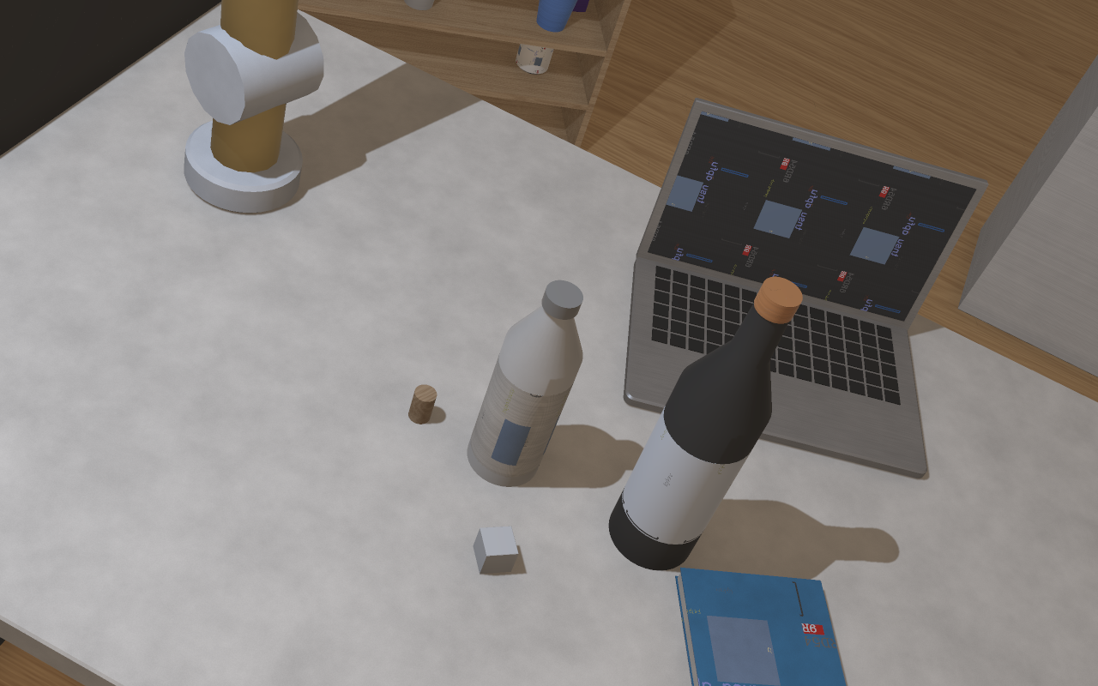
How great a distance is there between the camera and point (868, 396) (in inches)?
50.65

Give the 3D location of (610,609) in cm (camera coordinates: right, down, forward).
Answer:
(5.0, 21.8, 104.8)

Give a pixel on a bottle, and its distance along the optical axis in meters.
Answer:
[702,437], 0.965 meters

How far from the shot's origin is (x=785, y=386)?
1266 millimetres

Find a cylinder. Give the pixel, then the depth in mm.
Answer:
(422,404), 1110 mm

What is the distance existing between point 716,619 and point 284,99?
609mm

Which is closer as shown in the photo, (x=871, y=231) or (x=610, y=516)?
(x=610, y=516)

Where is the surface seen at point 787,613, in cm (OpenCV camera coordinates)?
(20.0, 22.7, 107.4)

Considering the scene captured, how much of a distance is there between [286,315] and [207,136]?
219 mm

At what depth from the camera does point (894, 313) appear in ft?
4.478

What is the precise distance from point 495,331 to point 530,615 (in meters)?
0.310

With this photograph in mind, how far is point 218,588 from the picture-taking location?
970 millimetres

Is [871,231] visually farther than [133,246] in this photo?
Yes

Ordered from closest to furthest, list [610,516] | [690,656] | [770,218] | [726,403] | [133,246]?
1. [726,403]
2. [690,656]
3. [610,516]
4. [133,246]
5. [770,218]

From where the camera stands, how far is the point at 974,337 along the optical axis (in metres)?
2.799

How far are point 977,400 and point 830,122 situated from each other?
2.015 metres

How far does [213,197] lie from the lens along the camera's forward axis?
1237 millimetres

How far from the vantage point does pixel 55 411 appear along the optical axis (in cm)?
104.0

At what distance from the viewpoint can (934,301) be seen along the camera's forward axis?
2849 mm
